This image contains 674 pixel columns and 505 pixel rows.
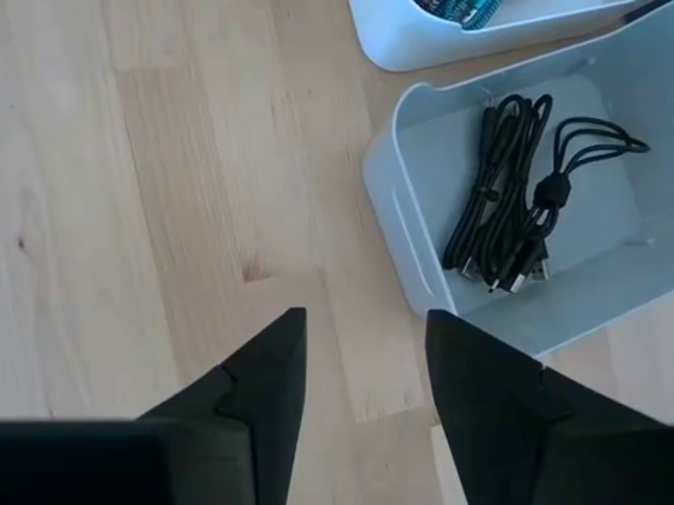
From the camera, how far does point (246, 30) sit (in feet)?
0.871

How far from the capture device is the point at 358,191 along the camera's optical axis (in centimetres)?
28.0

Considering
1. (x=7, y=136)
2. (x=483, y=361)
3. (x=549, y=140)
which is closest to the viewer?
(x=483, y=361)

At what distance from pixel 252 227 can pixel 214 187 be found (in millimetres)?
31

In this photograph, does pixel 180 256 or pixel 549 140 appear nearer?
pixel 180 256

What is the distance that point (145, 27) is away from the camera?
0.253 meters

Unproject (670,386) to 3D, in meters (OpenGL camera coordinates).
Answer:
(0.238, -0.096, -0.331)

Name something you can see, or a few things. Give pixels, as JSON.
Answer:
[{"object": "white bin", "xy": [443, 267]}]

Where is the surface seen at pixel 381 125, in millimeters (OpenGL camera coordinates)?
(27, 78, -284)

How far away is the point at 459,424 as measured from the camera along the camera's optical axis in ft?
0.287

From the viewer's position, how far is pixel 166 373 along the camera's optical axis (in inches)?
9.97

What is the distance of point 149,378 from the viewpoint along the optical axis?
0.825 ft

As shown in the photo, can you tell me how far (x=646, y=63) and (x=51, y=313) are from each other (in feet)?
1.251

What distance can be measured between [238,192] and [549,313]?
0.623 feet

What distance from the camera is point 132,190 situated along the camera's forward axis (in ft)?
0.823

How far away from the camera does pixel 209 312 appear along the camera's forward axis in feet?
0.850

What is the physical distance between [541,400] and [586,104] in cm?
31.0

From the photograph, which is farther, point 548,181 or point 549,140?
point 549,140
